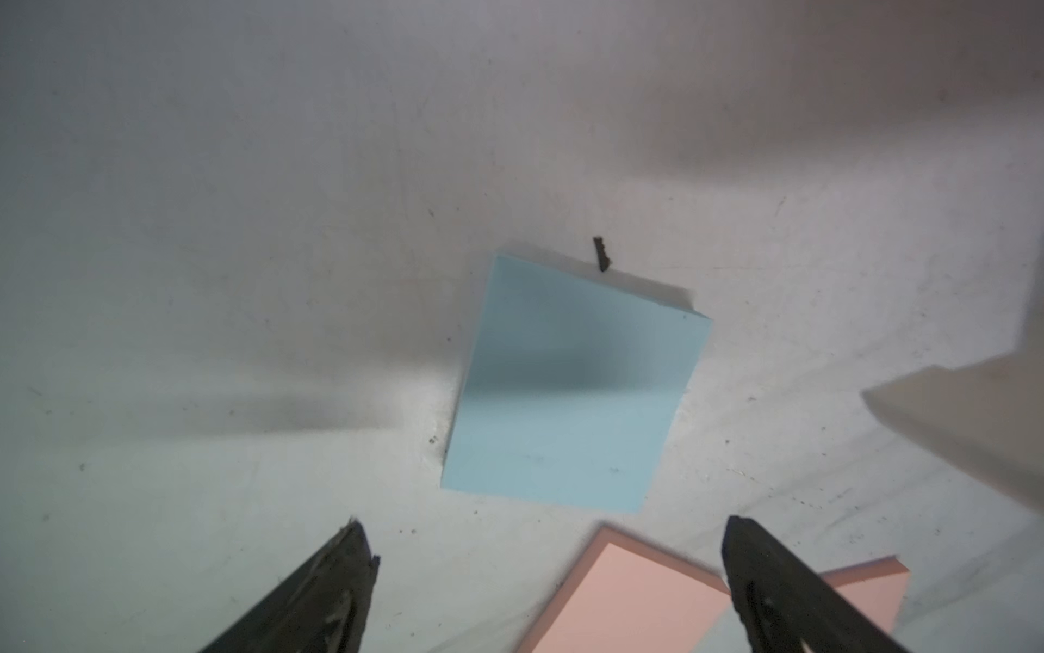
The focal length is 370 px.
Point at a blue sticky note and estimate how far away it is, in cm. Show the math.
Location: (585, 357)
Edge pixels: (545, 501), (604, 285)
Size in the image = sqrt((604 - 545)^2 + (501 - 285)^2) = 224 px
True size ≈ 7.8 cm
Depth = focal length * true size / size in the image = 370 * 7.8 / 224 = 12.9 cm
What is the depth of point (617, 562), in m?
0.158
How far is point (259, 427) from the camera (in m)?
0.115
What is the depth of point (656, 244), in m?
0.123
